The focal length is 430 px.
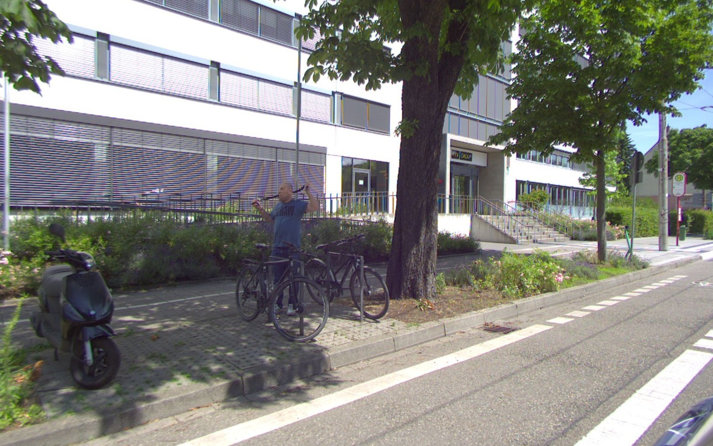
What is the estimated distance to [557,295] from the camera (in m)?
8.28

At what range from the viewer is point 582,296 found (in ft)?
29.0

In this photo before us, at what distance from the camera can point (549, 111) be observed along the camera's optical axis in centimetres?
1220

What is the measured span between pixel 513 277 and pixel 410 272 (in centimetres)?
297

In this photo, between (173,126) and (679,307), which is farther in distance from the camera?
(173,126)

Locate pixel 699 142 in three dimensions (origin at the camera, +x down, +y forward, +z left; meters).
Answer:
(-6.16, 35.28, -27.03)

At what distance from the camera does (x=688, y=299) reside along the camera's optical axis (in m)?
8.32

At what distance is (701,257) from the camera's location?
16.8 meters

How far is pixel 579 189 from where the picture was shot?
1845 inches

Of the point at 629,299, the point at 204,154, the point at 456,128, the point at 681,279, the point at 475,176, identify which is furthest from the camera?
the point at 475,176

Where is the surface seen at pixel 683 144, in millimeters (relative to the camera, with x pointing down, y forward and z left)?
(-6091, 35825, -26222)

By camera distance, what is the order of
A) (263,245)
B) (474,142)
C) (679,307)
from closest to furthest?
1. (263,245)
2. (679,307)
3. (474,142)

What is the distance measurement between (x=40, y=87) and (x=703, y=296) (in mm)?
11128

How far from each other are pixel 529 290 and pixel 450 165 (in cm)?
1603

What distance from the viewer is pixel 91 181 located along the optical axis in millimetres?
14086

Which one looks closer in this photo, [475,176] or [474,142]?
[474,142]

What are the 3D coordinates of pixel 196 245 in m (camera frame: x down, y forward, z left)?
(0.47, 9.24, 3.50)

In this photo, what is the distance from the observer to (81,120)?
13710 millimetres

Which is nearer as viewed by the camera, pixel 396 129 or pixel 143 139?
pixel 396 129

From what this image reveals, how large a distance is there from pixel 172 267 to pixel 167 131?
9.10 meters

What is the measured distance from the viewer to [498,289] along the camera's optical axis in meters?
8.32

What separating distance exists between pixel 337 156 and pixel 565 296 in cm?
1462

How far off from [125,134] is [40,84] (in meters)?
11.5
